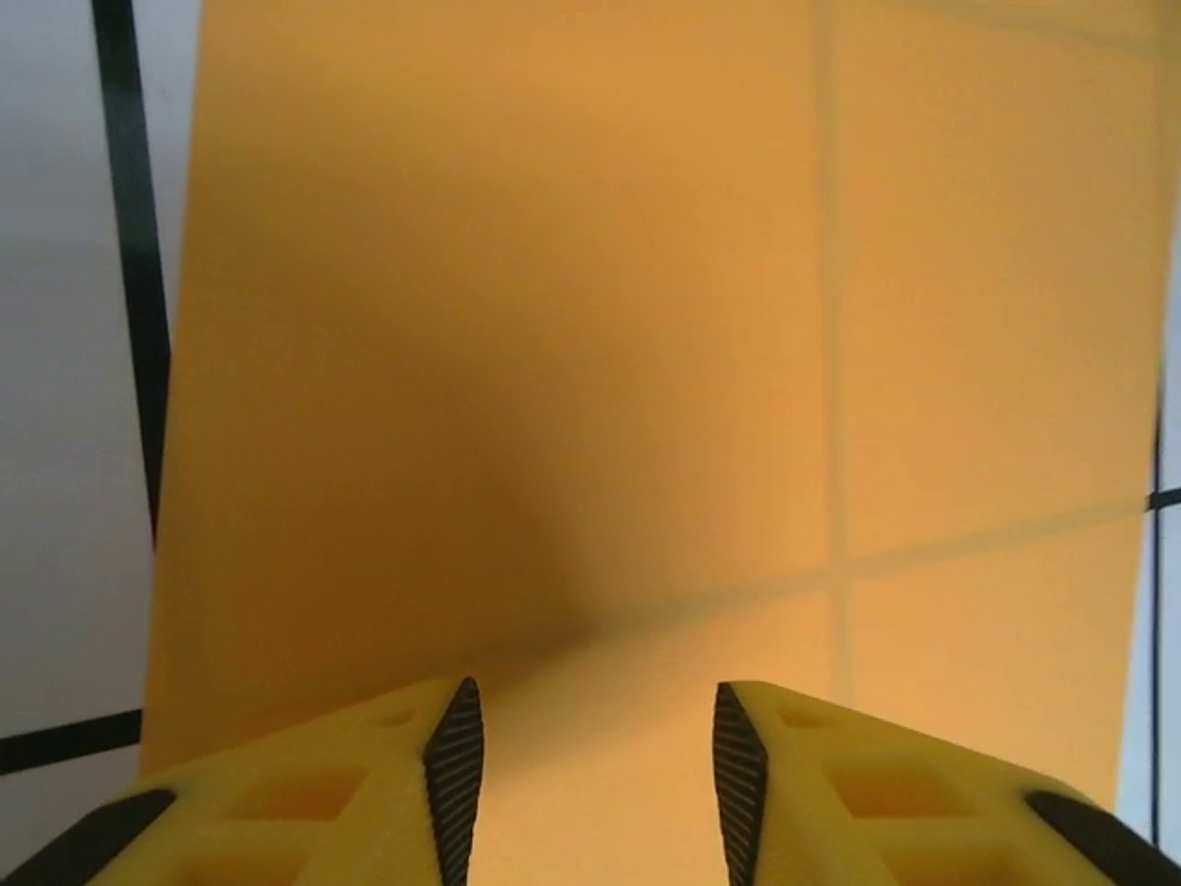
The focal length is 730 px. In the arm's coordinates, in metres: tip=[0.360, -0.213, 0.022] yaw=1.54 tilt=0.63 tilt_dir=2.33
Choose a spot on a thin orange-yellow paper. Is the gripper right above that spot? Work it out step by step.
Thin orange-yellow paper: at (646, 351)
Where the gripper would land: (556, 681)
Offset right in the image ≈ 0.014 m
Offset up in the image ≈ 0.047 m
Image right, in the arm's axes = (cos(yaw), sin(yaw)) = (cos(1.54), sin(1.54)) = (0.031, 1.000)
Image up, in the arm's axes = (-sin(yaw), cos(yaw)) = (-1.000, 0.031)
Move = offset right · image right + offset up · image up = 0.014 · (0.031, 1.000) + 0.047 · (-1.000, 0.031) = (-0.047, 0.015) m
Target = tip + move = (0.360, -0.213) + (-0.047, 0.015) = (0.313, -0.198) m
Length of the move = √((-0.047)² + 0.015²) = 0.049 m
Lined up (within 0.02 m)? 0.049 ≥ 0.02, so no
